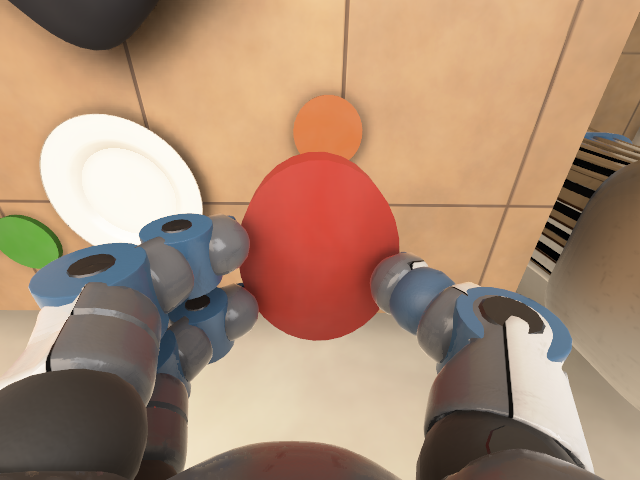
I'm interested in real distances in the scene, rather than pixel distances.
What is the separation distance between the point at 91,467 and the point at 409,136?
0.413 metres

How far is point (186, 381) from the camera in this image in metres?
0.093

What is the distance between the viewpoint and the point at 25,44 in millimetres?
332

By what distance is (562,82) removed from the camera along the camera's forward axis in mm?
351

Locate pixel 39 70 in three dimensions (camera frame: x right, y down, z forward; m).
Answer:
(-0.343, -0.207, 0.344)

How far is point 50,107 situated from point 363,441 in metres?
0.729

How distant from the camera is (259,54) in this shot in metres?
0.337

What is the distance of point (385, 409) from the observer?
59.5 cm

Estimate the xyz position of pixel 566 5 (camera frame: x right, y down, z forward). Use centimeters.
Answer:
(27.6, -26.2, 31.5)

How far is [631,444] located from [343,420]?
0.554 metres

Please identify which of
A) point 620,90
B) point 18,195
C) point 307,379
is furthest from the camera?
point 620,90

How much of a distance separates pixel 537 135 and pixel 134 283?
48.7 cm

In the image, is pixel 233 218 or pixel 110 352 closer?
pixel 110 352

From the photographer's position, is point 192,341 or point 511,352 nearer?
point 511,352

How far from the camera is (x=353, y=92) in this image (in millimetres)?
356

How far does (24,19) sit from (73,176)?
0.179m

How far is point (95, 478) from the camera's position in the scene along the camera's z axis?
0.118ft

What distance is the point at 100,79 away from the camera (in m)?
0.349

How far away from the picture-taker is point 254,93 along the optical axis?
1.170 feet

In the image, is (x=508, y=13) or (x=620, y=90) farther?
(x=620, y=90)

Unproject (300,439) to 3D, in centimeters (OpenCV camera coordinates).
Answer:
(-3.8, 38.5, 54.3)

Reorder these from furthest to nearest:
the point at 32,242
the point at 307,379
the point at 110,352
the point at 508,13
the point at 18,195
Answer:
1. the point at 307,379
2. the point at 32,242
3. the point at 18,195
4. the point at 508,13
5. the point at 110,352

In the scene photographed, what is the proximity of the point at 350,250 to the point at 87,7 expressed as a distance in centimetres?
34.1
